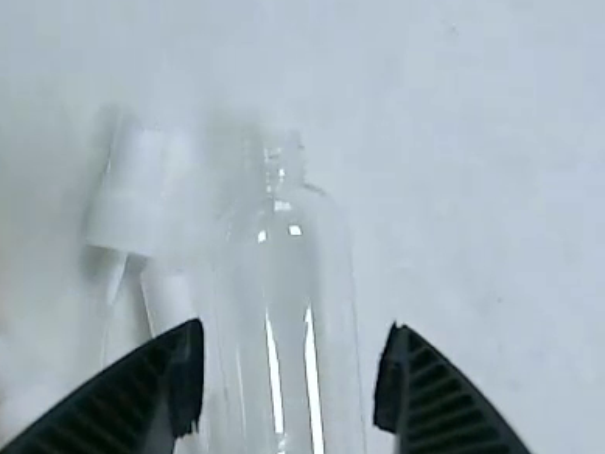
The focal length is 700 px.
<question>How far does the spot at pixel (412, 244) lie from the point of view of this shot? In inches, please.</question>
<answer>9.3 inches</answer>
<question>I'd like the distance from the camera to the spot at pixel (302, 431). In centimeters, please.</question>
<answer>22.9 centimeters</answer>
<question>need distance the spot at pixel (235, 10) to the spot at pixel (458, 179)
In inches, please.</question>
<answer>3.6 inches</answer>
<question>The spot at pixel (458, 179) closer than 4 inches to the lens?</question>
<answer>no</answer>
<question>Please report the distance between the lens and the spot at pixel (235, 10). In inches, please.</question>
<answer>9.3 inches</answer>
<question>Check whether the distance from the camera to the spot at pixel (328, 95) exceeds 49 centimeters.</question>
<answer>no</answer>
